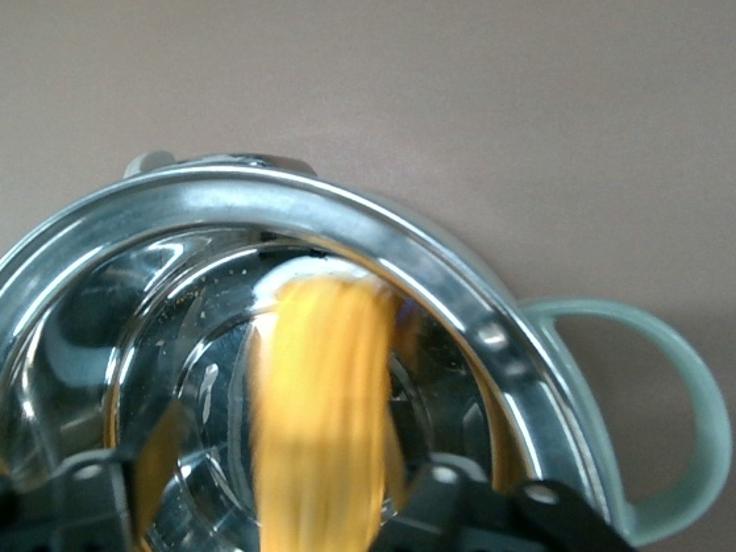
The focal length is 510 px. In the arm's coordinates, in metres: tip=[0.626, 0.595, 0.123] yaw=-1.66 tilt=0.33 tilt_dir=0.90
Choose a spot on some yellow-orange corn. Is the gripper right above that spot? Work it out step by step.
Yellow-orange corn: pixel (321, 409)
Where the gripper would land: (287, 421)
Gap right in the picture ≈ 0.012 m
Gap up in the picture ≈ 0.004 m
Picture right, in the arm's axes = (cos(yaw), sin(yaw)) = (cos(-1.66), sin(-1.66)) = (-0.089, -0.996)
Picture up, in the arm's axes = (-sin(yaw), cos(yaw)) = (0.996, -0.089)
Move = gap right × picture right + gap up × picture up = 0.012 × (-0.089, -0.996) + 0.004 × (0.996, -0.089) = (0.003, -0.012) m
Goal = tip + move = (0.626, 0.595) + (0.003, -0.012) = (0.629, 0.583) m
Distance to move = √(0.003² + (-0.012)²) = 0.012 m
Lined up (within 0.02 m)? 0.012 < 0.02, so yes
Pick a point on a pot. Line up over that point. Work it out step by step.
Pot: pixel (290, 190)
Where the gripper would land: (287, 421)
Gap right in the picture ≈ 0.006 m
Gap up in the picture ≈ 0.074 m
Picture right, in the arm's axes = (cos(yaw), sin(yaw)) = (cos(-1.66), sin(-1.66)) = (-0.089, -0.996)
Picture up, in the arm's axes = (-sin(yaw), cos(yaw)) = (0.996, -0.089)
Move = gap right × picture right + gap up × picture up = 0.006 × (-0.089, -0.996) + 0.074 × (0.996, -0.089) = (0.073, -0.013) m
Goal = tip + move = (0.626, 0.595) + (0.073, -0.013) = (0.699, 0.582) m
Distance to move = √(0.073² + (-0.013)²) = 0.074 m
Lined up before the move (within 0.02 m)? 0.074 ≥ 0.02, so no
